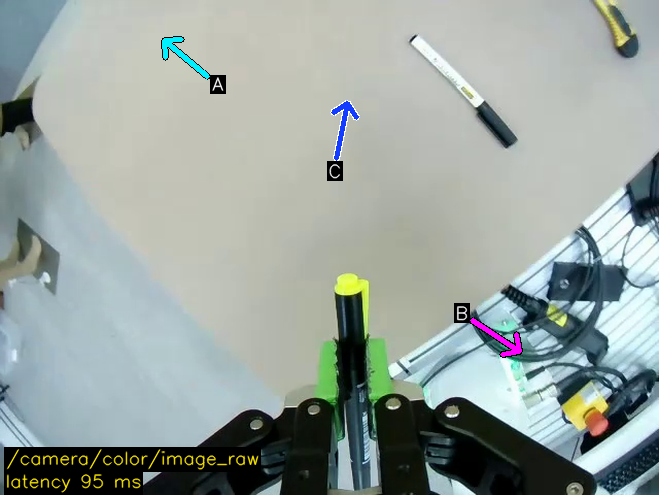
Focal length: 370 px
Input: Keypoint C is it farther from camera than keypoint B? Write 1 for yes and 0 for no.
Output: 0
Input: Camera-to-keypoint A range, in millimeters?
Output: I'd estimate 333 millimetres.
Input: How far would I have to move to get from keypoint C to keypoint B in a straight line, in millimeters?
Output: ~450 millimetres
